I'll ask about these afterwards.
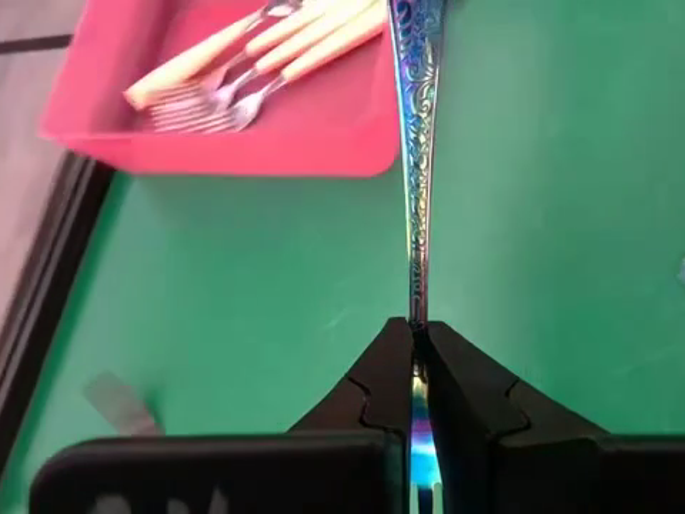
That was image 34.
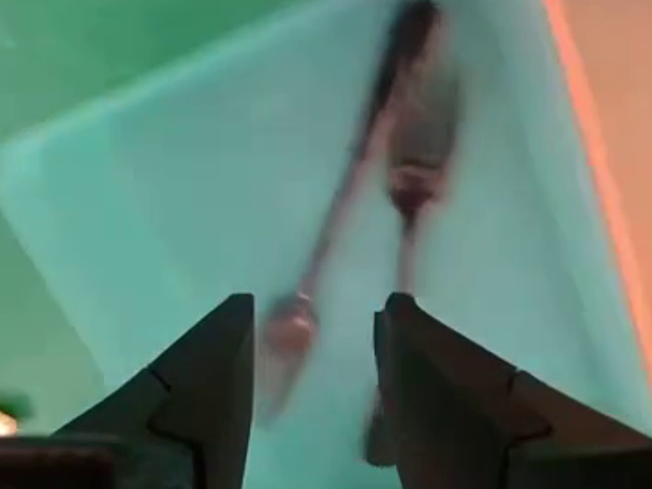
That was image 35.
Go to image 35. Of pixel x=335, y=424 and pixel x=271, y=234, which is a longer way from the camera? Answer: Pixel x=335, y=424.
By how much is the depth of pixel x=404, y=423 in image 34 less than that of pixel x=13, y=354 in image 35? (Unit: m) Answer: 0.267 metres.
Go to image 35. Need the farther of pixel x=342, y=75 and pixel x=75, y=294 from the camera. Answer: Pixel x=75, y=294.
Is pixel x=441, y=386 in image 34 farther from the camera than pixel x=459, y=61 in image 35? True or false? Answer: False.
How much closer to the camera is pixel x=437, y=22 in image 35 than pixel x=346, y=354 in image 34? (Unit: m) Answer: 0.055 metres.
